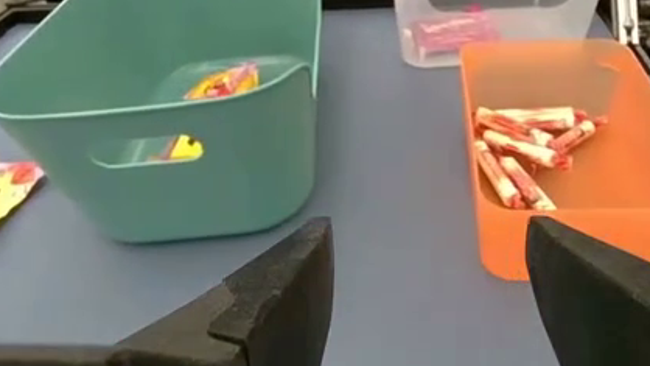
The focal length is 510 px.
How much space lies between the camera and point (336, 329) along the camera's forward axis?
289 millimetres

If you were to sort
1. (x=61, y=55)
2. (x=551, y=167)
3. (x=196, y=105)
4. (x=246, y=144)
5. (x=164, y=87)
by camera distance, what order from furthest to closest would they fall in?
(x=164, y=87)
(x=61, y=55)
(x=551, y=167)
(x=246, y=144)
(x=196, y=105)

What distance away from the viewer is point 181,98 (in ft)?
1.610

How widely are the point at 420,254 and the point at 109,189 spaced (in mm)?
190

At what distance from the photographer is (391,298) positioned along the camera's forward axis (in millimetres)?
299

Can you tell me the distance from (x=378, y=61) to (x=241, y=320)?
472mm

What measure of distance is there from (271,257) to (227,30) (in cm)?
45.7

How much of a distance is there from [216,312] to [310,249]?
0.023m

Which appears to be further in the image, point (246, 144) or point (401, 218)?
point (401, 218)

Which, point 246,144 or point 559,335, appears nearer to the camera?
point 559,335

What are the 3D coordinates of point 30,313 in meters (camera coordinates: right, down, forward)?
(-0.177, 0.079, 0.330)

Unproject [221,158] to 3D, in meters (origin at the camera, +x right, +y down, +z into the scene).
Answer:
(-0.056, -0.014, 0.289)

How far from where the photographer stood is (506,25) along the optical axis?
451mm

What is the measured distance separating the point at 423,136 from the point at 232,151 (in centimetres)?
18.1

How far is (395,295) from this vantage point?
299mm

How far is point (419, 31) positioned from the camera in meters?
0.465

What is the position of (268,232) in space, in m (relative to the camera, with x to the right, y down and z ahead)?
(-0.037, 0.034, 0.352)

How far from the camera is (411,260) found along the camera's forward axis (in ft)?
1.038

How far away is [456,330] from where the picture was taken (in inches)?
10.84

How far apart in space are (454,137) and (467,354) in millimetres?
190

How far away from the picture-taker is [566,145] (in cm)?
35.6

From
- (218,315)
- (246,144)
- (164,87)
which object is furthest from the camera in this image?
(164,87)
